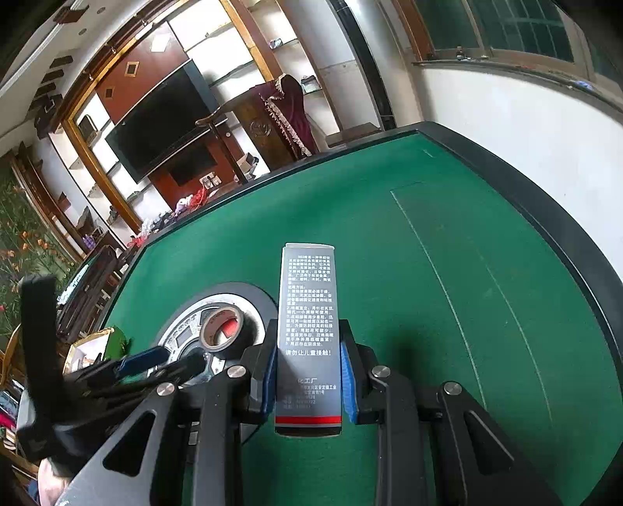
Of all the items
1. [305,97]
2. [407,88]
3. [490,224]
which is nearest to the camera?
[490,224]

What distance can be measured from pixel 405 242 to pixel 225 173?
7.488 ft

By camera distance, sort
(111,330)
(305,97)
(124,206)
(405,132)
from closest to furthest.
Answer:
(111,330) < (405,132) < (305,97) < (124,206)

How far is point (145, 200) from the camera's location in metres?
2.279

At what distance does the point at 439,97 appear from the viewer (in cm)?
119.1

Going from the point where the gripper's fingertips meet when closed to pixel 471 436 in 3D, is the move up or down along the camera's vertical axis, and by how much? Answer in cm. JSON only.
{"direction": "down", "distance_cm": 1.7}

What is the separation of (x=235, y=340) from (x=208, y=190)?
2.382 metres

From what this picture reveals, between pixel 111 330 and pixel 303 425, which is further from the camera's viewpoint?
pixel 111 330

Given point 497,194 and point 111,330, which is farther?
point 111,330

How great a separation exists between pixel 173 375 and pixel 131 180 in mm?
2905

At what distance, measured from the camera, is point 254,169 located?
1.910m

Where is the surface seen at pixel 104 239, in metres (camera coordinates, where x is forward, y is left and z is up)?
(2.356, 2.740, 0.337)

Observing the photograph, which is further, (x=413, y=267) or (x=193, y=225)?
(x=193, y=225)

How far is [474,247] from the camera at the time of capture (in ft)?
0.638

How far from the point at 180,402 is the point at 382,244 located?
0.234 metres

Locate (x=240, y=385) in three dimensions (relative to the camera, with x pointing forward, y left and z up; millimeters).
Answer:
(73, 23, -42)

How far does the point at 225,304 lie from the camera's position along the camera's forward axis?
28.4 cm

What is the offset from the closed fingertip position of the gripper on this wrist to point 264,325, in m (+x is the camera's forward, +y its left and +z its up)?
(0.108, 0.046, -0.026)

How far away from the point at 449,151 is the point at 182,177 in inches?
97.61

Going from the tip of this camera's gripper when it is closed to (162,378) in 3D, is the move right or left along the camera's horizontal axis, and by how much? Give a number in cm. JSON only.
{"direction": "left", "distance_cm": 9.9}

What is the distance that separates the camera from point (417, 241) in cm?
23.1

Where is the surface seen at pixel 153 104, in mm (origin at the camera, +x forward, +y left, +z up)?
(1458, 1386, 1444)

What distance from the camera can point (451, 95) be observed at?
3.423 feet

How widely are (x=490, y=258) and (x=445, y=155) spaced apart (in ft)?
0.777

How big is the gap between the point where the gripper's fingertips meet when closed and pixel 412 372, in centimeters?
8.8

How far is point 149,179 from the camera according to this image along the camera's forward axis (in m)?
2.075

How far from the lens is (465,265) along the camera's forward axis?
0.615 ft
